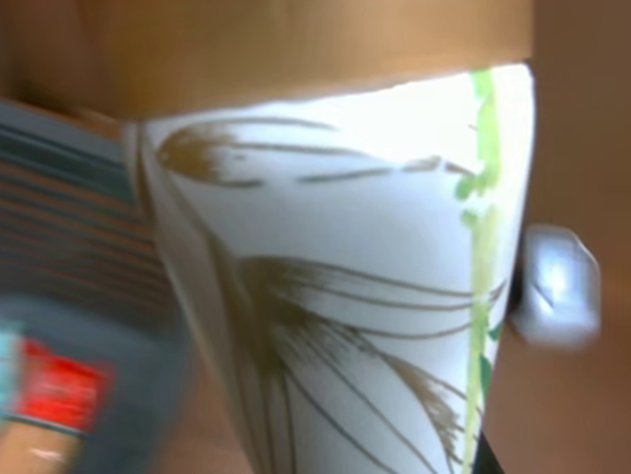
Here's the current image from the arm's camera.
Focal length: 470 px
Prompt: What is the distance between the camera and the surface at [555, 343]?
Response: 0.619 m.

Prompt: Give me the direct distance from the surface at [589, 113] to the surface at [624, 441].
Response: 0.420 m.

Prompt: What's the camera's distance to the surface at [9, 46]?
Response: 0.666 m.

